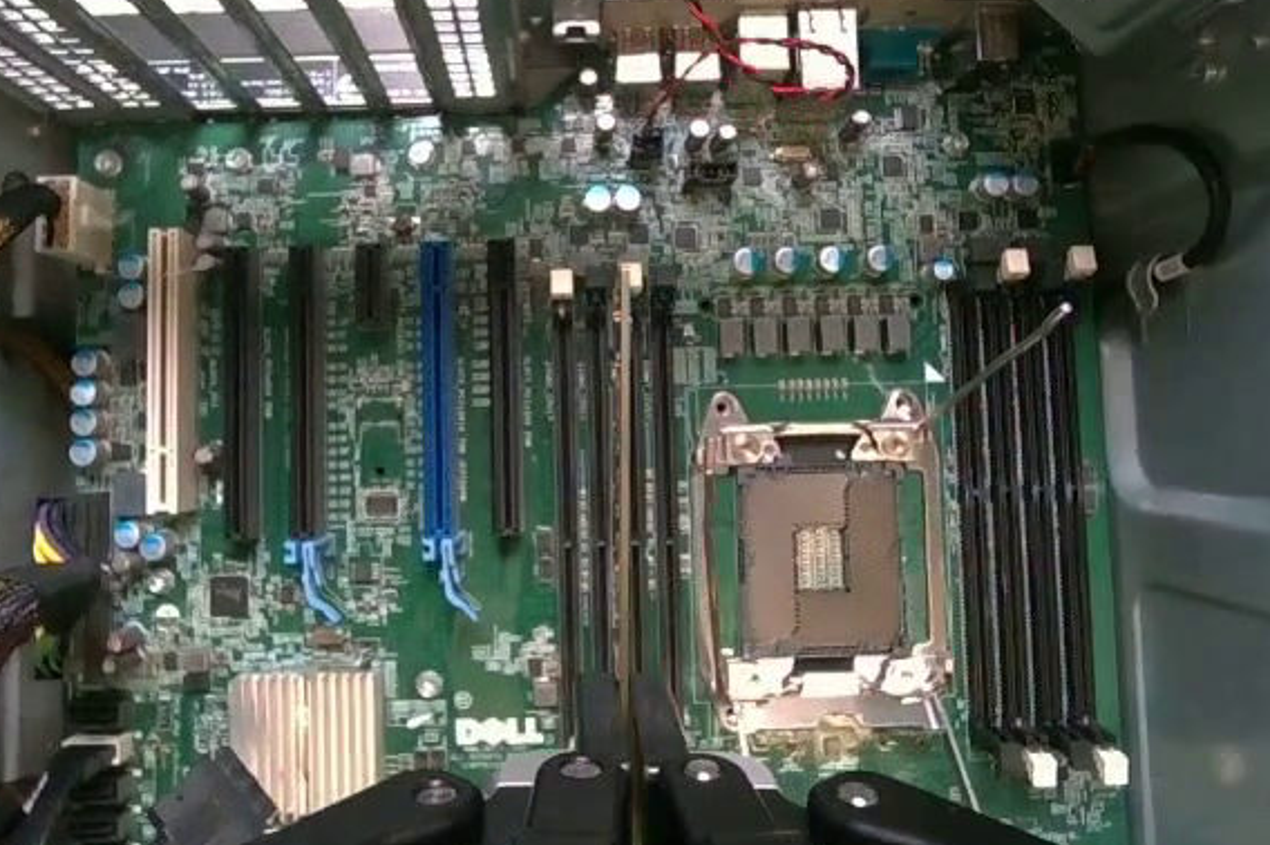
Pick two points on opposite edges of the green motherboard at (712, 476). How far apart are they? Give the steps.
Real size: about 30.8 cm
Endpoints: (114, 514), (1100, 452)
Size in pixels = sqrt((1100 - 114)^2 + (514 - 452)^2) = 988 px
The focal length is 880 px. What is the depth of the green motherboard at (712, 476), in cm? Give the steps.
Depth = focal length * real size / size in pixels = 880 * 30.8 / 988 = 27.4 cm
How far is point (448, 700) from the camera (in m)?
0.27
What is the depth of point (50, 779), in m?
0.25
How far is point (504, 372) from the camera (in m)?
0.27
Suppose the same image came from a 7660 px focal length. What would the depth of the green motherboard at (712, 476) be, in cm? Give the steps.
Depth = focal length * real size / size in pixels = 7660 * 30.8 / 988 = 238.8 cm
